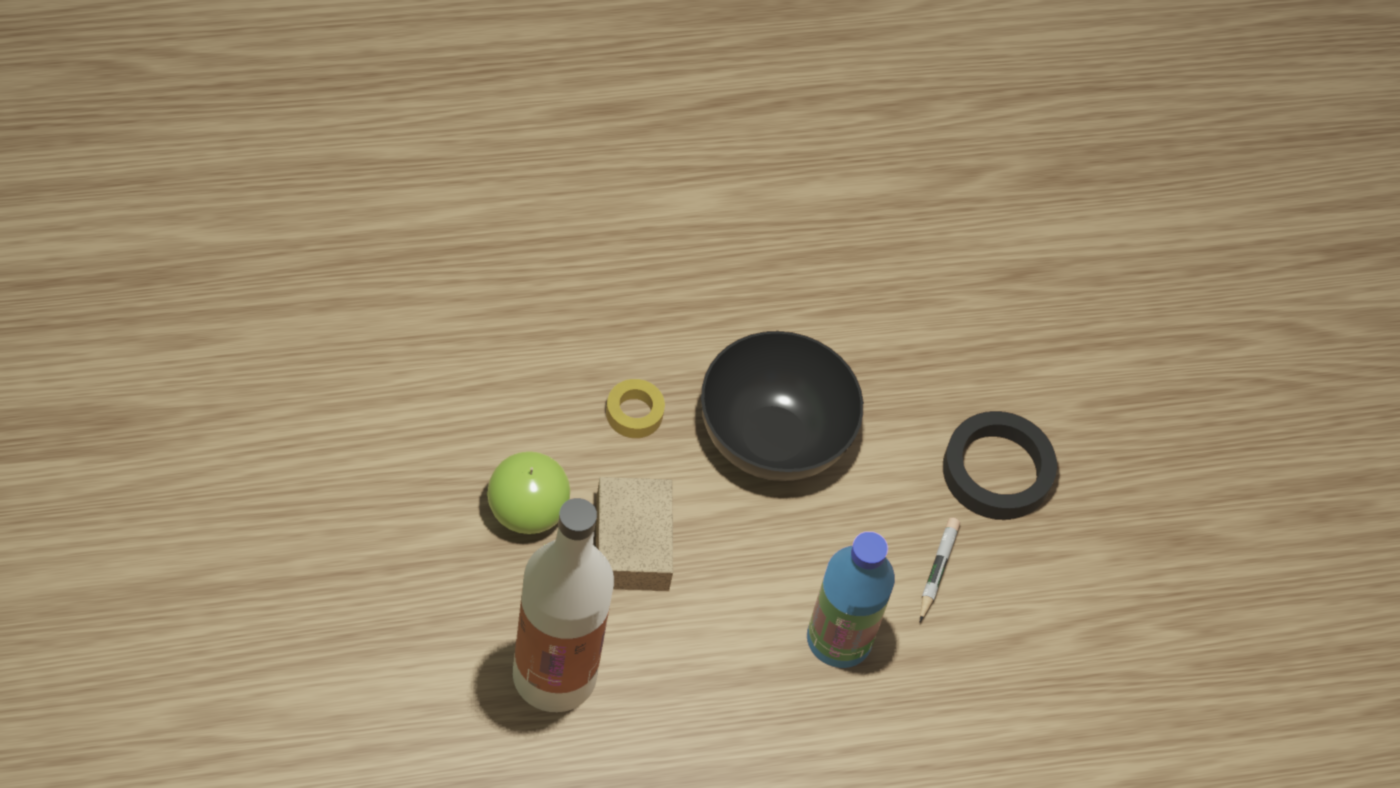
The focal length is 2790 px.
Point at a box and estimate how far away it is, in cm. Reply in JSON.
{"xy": [636, 531], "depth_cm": 254.1}
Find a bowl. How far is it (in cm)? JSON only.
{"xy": [781, 405], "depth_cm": 266.7}
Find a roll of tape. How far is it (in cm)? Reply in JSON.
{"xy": [641, 394], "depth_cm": 264.9}
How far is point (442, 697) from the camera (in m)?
2.478
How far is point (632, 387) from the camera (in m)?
2.643
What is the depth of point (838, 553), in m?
2.445
